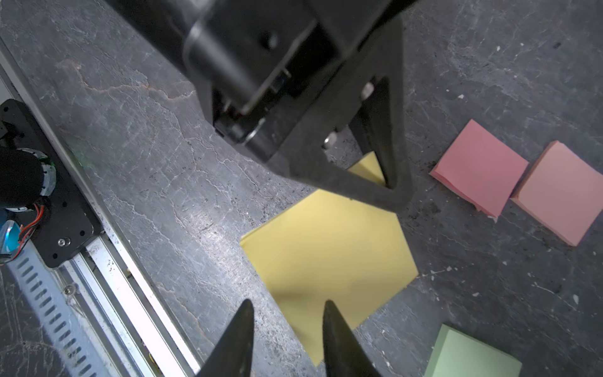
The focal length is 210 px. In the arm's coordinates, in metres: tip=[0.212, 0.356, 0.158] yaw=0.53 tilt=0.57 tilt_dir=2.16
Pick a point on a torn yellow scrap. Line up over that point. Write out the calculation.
Torn yellow scrap: at (331, 250)
Going straight down, the gripper lands at: (292, 306)
Error right in the image ≈ 0.019 m
Error up in the image ≈ 0.024 m
Image right, in the arm's axes = (cos(yaw), sin(yaw)) = (cos(0.53), sin(0.53)) = (0.863, 0.506)
Image up, in the arm's axes = (-sin(yaw), cos(yaw)) = (-0.506, 0.863)
Move = error right × image right + error up × image up = 0.019 × (0.863, 0.506) + 0.024 × (-0.506, 0.863) = (0.004, 0.030) m
New position = tip + move = (0.212, 0.356) + (0.004, 0.030) = (0.216, 0.386) m
Distance to move = √(0.004² + 0.030²) = 0.030 m
Lined up before the move (within 0.02 m)? 0.030 ≥ 0.02, so no
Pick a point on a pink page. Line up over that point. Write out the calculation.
Pink page: at (480, 168)
Going straight down, the gripper lands at: (292, 306)
Error right in the image ≈ 0.205 m
Error up in the image ≈ 0.089 m
Image right, in the arm's axes = (cos(yaw), sin(yaw)) = (cos(0.53), sin(0.53)) = (0.863, 0.506)
Image up, in the arm's axes = (-sin(yaw), cos(yaw)) = (-0.506, 0.863)
Move = error right × image right + error up × image up = 0.205 × (0.863, 0.506) + 0.089 × (-0.506, 0.863) = (0.132, 0.181) m
New position = tip + move = (0.212, 0.356) + (0.132, 0.181) = (0.344, 0.537) m
Distance to move = √(0.132² + 0.181²) = 0.224 m
Lined up before the move (within 0.02 m)? 0.224 ≥ 0.02, so no
